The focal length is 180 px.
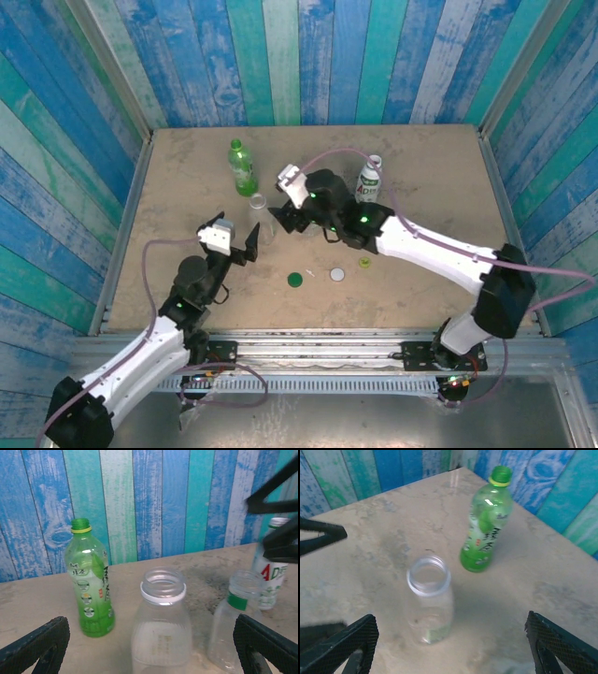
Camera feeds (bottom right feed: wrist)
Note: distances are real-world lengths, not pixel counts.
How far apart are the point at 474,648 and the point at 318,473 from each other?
0.551 m

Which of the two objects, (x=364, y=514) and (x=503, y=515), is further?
(x=364, y=514)

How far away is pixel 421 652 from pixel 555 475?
523mm

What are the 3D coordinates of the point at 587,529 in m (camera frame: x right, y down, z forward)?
(0.358, -0.081, 0.468)

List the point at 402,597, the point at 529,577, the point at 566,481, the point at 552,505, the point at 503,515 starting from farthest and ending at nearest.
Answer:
the point at 552,505 → the point at 566,481 → the point at 529,577 → the point at 402,597 → the point at 503,515

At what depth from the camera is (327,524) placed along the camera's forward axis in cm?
16.2

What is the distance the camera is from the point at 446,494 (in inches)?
22.29

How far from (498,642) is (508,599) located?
8.9cm

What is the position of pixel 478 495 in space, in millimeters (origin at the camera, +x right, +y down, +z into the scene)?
(46, -100, 279)

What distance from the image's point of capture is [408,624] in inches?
12.95

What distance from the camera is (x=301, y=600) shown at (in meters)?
0.336

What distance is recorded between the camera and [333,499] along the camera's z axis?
20.82 inches

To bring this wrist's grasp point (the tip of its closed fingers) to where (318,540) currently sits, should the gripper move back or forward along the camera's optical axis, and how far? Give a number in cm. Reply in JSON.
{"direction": "forward", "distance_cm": 7.7}

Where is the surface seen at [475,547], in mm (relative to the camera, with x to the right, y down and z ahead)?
(50, -25, 342)

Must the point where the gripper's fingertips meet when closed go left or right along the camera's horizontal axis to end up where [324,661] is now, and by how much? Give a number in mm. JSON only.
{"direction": "left", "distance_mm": 41}

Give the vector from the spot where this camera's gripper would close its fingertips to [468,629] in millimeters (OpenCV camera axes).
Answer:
(35, 93, 238)

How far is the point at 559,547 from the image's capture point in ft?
1.569

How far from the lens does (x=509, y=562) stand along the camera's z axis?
434 mm

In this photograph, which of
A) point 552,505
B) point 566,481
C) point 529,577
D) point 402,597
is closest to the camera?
point 402,597

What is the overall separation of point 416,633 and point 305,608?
0.679 feet

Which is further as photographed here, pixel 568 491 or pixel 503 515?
pixel 568 491

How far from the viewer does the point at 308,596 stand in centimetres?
34.2

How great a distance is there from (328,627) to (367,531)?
14.74 inches

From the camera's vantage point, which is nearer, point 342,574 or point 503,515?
point 503,515

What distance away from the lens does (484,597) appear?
1.230ft

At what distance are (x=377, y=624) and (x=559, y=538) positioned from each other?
499 millimetres

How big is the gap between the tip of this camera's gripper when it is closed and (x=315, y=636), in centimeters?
8.6
